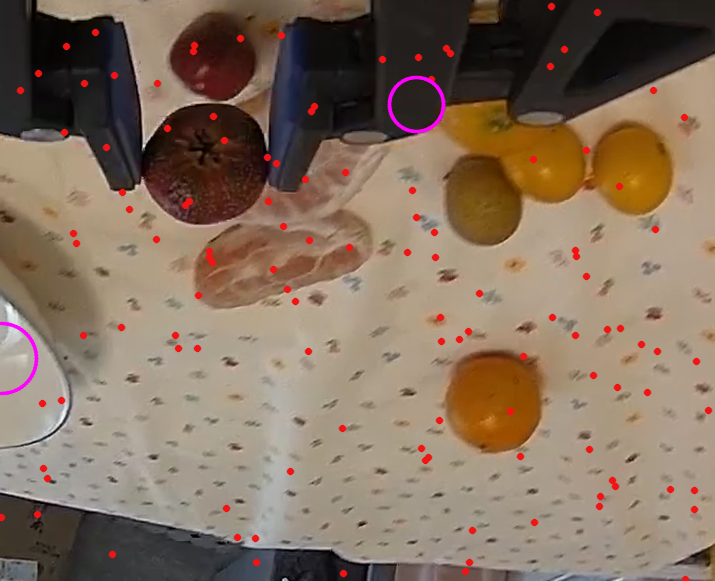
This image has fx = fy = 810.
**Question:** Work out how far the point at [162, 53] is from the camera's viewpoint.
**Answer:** about 23.0 centimetres

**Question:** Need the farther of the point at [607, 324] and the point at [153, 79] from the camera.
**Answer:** the point at [607, 324]

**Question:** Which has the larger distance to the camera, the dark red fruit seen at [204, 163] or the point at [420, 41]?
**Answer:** the dark red fruit seen at [204, 163]

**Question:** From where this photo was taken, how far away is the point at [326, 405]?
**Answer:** about 37.0 centimetres

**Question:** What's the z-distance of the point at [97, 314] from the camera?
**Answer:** about 34.3 centimetres

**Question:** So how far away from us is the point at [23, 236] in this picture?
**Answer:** about 30.7 centimetres

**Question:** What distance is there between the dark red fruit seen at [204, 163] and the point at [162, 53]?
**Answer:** about 10.7 centimetres

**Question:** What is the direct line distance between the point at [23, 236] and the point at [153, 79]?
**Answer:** about 10.9 centimetres

